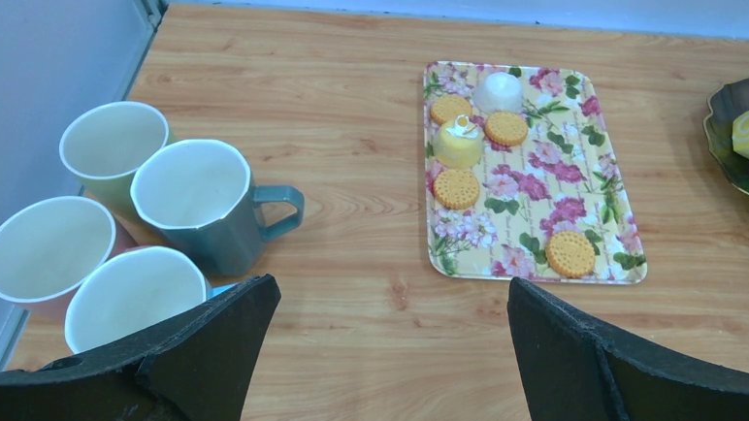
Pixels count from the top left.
### Turn this photo upside down. Is the yellow cake at <459, 138> then to the left or right of the gripper?
left

### After flipping this image so left swaps with right, is the floral tray at <553, 191> on the right or left?
left

### To blur out the floral tray at <553, 191> for privacy, which half of the image can stay sharp, left or right?
left

### If a wipe transition reveals the image starting from the right edge, is the gripper revealed before or after the white cake at <499, 92>?
after

